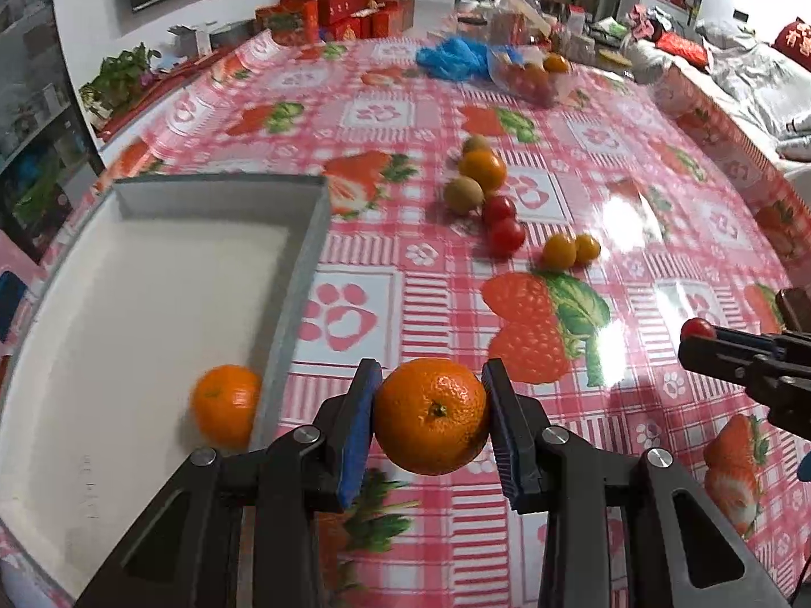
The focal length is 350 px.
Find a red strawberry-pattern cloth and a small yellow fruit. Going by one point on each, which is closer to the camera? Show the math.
Red strawberry-pattern cloth: at (651, 172), depth ≈ 32.8 cm
Small yellow fruit: at (464, 196), depth ≈ 23.7 cm
Depths: 23.7 < 32.8
Answer: small yellow fruit
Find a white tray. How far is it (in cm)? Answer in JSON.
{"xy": [183, 275], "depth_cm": 19.4}
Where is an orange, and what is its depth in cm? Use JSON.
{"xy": [429, 414], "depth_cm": 9.3}
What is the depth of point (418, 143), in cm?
30.8
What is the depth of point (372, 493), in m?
0.14
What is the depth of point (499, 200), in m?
0.23
